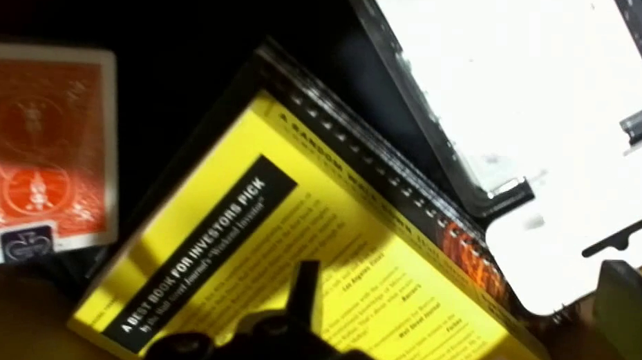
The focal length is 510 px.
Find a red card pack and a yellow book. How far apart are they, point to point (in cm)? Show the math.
Red card pack: pixel (32, 145), depth ≈ 20.8 cm
Yellow book: pixel (335, 256), depth ≈ 22.4 cm
Gap across the image ≈ 13.2 cm
Depth gap = 22.4 - 20.8 = 1.6 cm
Straight-line distance = sqrt(gap across the image^2 + depth gap^2) = sqrt(13.2^2 + 1.6^2) = 13.3 cm
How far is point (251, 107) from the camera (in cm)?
19.5
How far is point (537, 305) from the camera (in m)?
0.249
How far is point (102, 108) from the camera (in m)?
0.218
